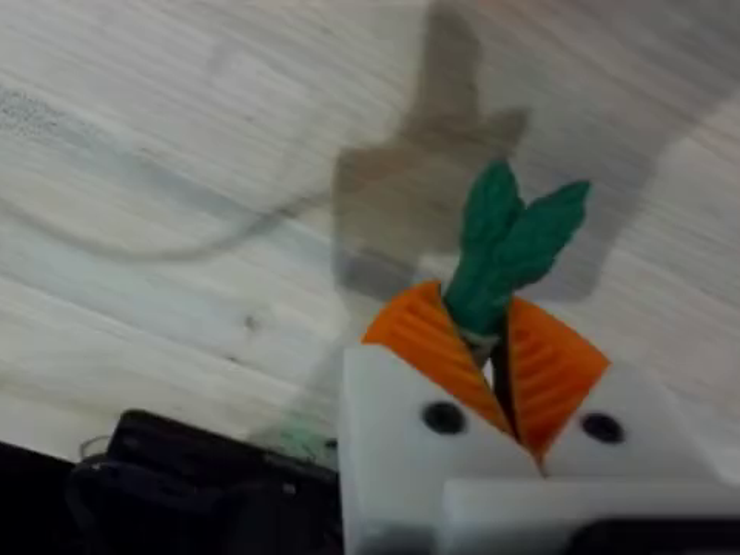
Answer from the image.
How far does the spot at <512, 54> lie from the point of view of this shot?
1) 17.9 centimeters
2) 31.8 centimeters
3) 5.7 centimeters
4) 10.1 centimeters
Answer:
1
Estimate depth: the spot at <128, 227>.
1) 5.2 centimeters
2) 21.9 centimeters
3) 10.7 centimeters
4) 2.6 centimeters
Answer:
2
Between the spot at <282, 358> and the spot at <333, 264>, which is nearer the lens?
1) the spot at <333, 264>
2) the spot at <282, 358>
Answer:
1
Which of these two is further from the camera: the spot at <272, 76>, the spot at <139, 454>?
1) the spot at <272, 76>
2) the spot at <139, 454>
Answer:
2
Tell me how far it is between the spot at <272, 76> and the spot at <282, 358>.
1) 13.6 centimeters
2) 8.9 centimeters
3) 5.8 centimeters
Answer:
1
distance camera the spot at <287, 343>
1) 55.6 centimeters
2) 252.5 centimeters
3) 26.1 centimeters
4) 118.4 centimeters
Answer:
3
